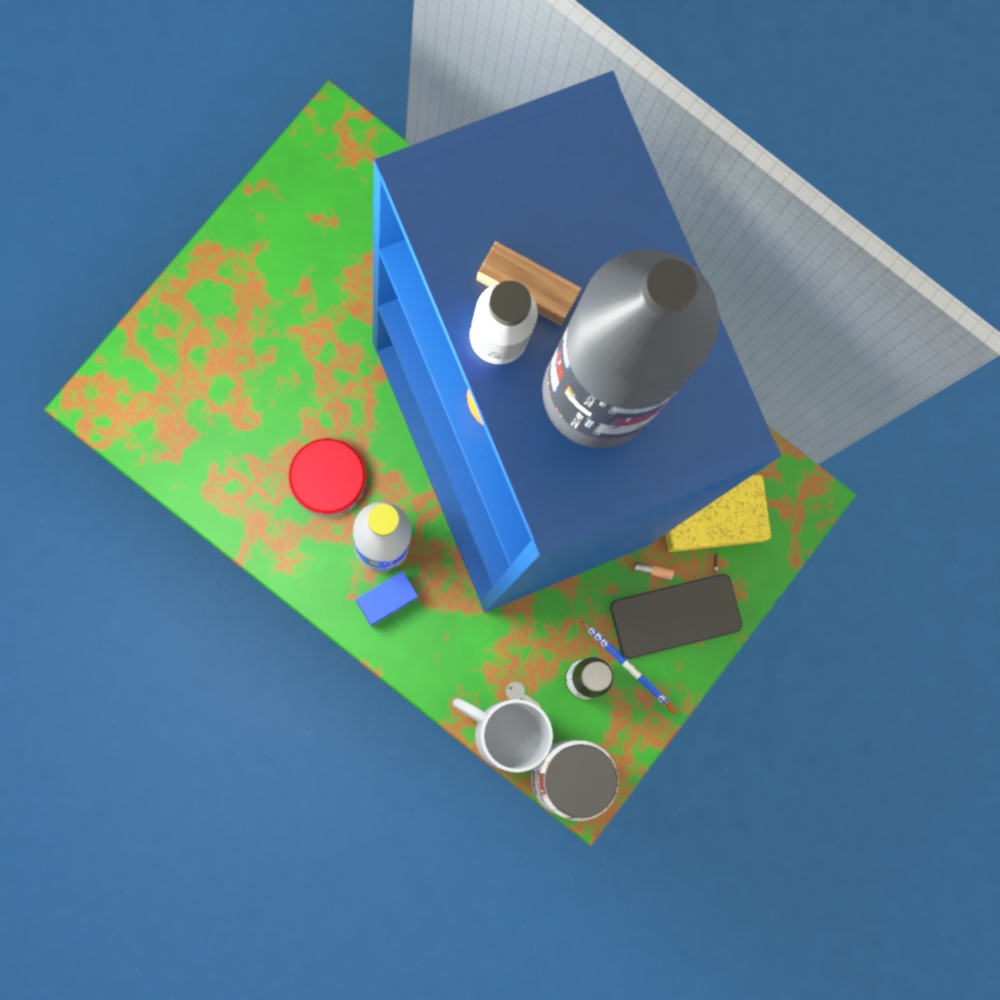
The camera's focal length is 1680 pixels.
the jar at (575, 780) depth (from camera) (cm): 173
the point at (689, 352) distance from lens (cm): 104
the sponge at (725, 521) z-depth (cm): 187
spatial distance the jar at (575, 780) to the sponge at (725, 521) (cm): 34
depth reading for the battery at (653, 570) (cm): 189
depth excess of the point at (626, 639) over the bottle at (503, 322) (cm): 69
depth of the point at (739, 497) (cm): 188
